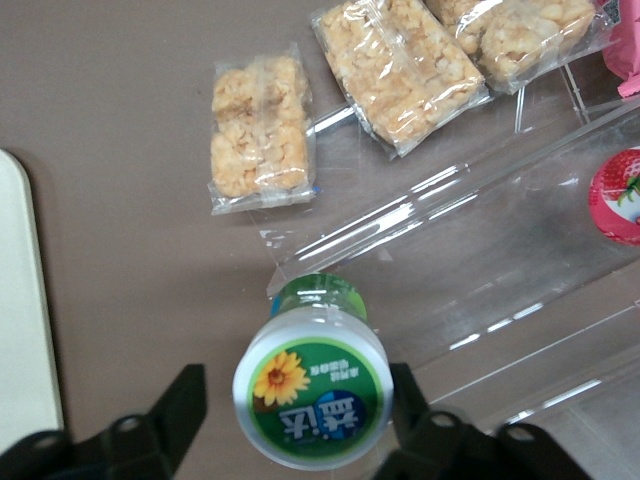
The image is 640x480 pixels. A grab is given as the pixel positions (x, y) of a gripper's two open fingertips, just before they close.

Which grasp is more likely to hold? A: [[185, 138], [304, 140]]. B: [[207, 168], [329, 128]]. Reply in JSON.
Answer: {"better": "B", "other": "finger_hits_object"}

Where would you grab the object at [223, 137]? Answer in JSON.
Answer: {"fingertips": [[201, 132], [329, 114]]}

